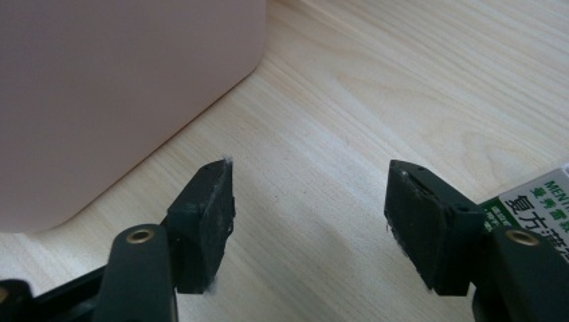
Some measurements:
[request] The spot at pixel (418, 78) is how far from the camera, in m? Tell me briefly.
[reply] Close to 0.170 m.
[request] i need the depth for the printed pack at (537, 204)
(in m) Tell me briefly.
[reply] I'd estimate 0.087 m.
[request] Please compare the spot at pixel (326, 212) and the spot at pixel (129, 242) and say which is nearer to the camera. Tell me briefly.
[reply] That's the spot at pixel (129, 242).
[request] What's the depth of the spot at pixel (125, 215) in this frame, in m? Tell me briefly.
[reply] 0.129 m from the camera.
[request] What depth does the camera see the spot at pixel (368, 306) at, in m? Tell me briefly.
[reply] The depth is 0.119 m.
